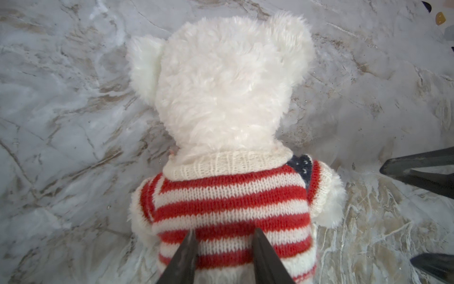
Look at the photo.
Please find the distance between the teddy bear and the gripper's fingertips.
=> approximately 9.4 cm
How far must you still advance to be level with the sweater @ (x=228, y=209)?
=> approximately 0.8 cm
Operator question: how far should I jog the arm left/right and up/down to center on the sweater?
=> 0.3 cm to the right / 1.6 cm up
